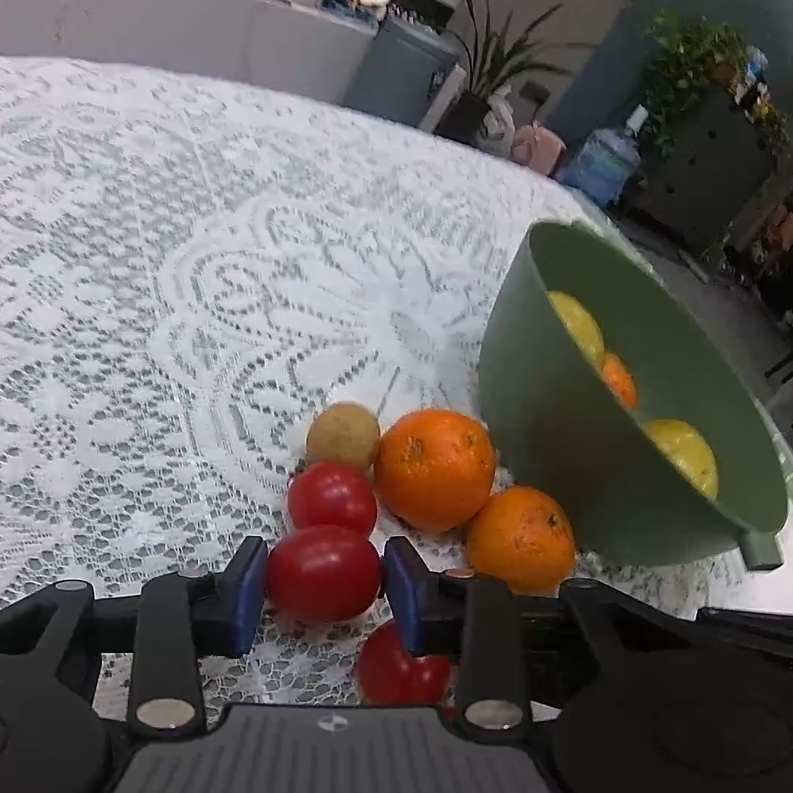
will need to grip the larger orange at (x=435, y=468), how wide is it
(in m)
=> Probably around 0.044 metres.
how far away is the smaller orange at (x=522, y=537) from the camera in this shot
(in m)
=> Estimated at 0.190 metres.
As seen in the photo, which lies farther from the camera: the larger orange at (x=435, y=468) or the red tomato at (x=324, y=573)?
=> The larger orange.
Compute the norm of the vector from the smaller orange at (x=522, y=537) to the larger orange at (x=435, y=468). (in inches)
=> ~1.6 inches
